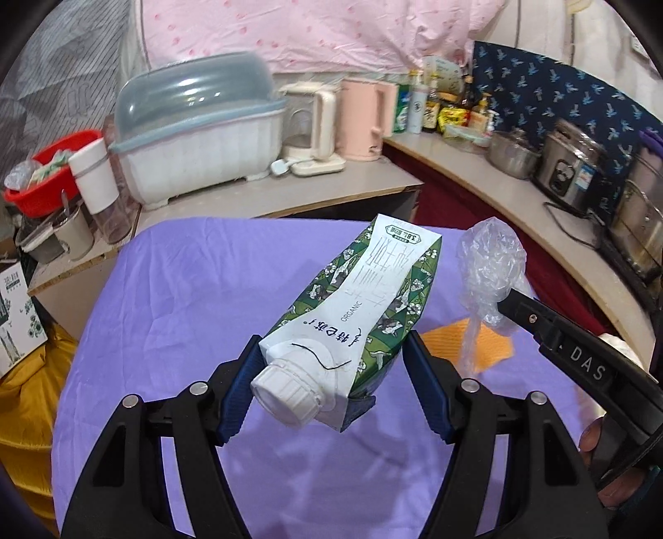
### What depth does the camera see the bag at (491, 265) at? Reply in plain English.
That's 14.6 centimeters.

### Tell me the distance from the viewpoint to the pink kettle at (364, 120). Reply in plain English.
Approximately 60.6 centimeters.

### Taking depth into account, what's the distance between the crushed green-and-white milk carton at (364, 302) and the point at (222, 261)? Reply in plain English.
They're about 25.9 centimeters apart.

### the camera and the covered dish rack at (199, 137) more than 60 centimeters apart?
no

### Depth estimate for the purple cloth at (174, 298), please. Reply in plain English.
About 27.0 centimeters from the camera.

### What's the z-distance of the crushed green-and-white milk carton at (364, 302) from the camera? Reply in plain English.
I'd say 12.1 centimeters.

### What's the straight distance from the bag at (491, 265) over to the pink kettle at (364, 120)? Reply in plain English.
Straight line: 61.1 centimeters.

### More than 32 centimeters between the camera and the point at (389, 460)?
no

